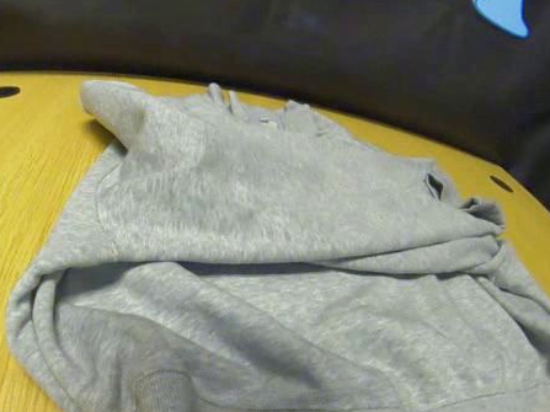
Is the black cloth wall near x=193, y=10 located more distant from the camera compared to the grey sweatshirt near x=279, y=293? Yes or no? Yes
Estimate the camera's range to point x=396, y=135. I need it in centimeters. 63 centimeters
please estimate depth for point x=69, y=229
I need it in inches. 7 inches
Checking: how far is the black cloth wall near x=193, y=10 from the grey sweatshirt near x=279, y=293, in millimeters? 479 millimeters
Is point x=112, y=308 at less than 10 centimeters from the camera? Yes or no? No
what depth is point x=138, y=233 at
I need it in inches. 8 inches
